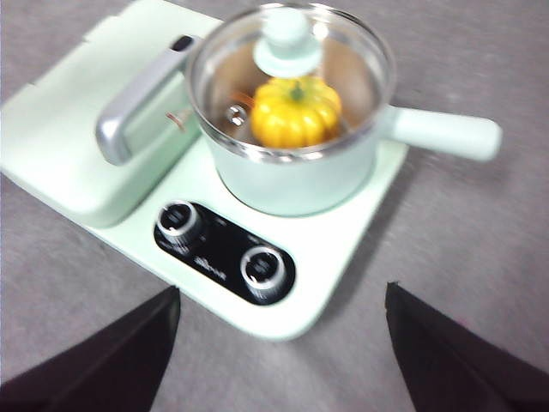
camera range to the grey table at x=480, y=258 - 36 cm.
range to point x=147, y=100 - 33 cm.
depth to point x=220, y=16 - 58 cm.
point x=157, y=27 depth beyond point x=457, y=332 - 33 cm.
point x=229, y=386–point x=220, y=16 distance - 50 cm.
